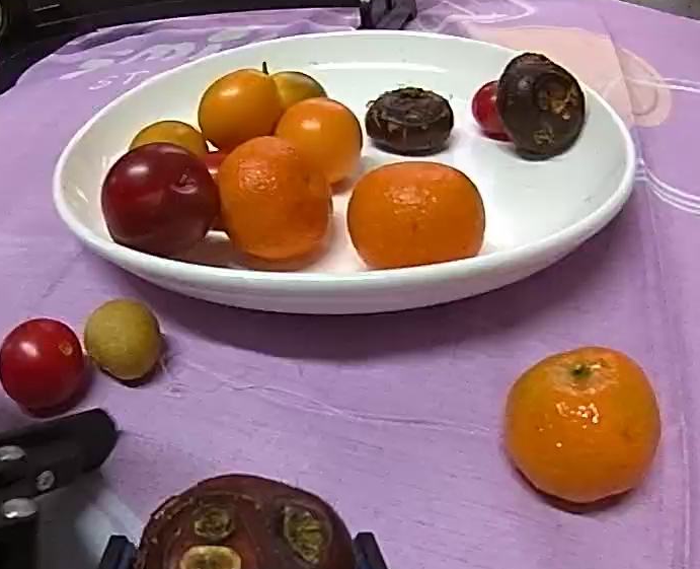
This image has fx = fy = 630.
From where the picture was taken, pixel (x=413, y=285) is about 6.9 inches away.
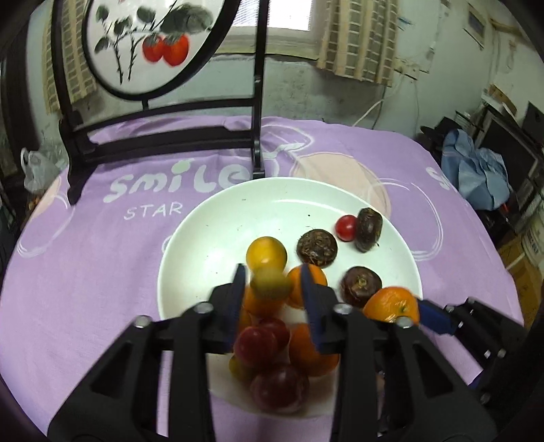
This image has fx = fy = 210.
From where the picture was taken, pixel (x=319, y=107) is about 34.1 inches away.
